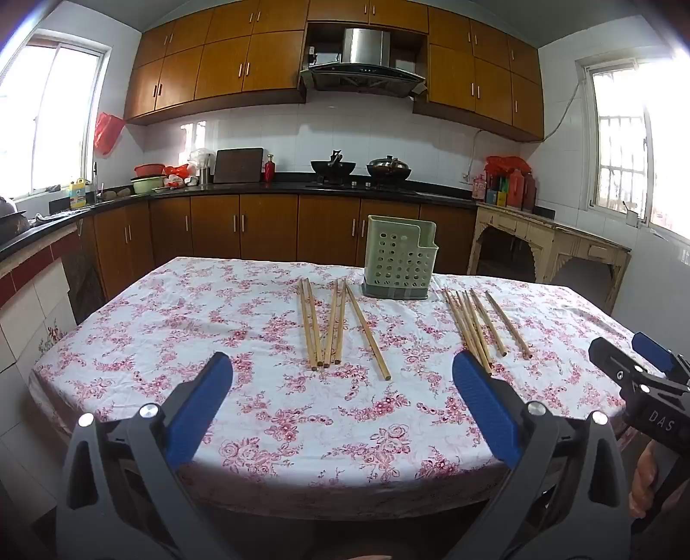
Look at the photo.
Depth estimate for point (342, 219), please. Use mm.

1596 millimetres.

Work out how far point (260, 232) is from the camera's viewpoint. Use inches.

63.3 inches.

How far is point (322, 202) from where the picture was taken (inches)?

61.1 inches.

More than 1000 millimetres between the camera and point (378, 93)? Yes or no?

Yes.

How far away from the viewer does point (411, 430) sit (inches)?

8.6 inches.

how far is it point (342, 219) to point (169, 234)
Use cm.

124.1 centimetres.

